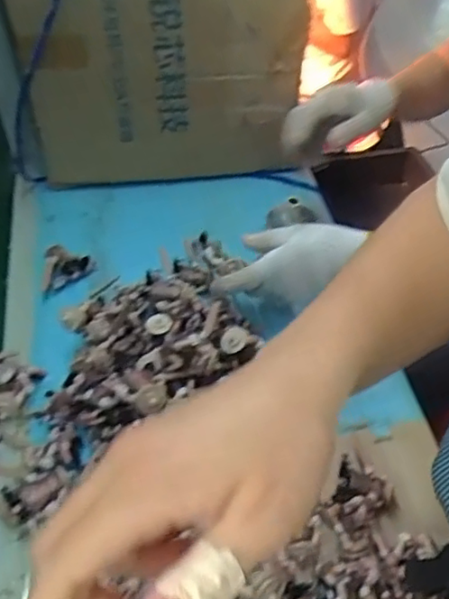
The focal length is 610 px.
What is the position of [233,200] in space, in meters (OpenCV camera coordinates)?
(0.017, -0.156, 0.995)

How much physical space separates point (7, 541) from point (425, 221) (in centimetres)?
46.9

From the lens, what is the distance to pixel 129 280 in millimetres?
952

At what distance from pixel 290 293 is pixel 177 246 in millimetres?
327

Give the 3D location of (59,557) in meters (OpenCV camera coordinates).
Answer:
(-0.056, 0.089, 0.214)

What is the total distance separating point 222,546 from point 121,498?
1.52 inches

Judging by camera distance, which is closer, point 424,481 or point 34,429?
point 424,481

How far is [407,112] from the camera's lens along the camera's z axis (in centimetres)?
88.3

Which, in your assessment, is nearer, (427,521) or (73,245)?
(427,521)

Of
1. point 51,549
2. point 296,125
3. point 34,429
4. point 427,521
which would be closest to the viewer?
point 51,549

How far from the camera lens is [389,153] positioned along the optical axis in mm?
1462

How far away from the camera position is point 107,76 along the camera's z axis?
2.786ft

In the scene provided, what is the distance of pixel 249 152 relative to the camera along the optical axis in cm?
95.4

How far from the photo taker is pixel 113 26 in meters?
0.812

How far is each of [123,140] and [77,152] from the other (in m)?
0.067

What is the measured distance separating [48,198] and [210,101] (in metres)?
0.277

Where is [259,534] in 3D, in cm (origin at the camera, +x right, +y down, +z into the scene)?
(1.2, 8.0, 20.4)

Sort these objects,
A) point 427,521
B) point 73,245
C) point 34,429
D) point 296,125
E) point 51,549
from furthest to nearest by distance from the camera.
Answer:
point 73,245, point 296,125, point 34,429, point 427,521, point 51,549

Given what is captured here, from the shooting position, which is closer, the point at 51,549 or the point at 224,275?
the point at 51,549

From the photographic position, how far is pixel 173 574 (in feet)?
0.636

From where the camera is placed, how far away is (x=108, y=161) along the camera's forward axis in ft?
3.022

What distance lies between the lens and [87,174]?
936mm

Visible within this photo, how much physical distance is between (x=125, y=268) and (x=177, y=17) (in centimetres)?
35.2
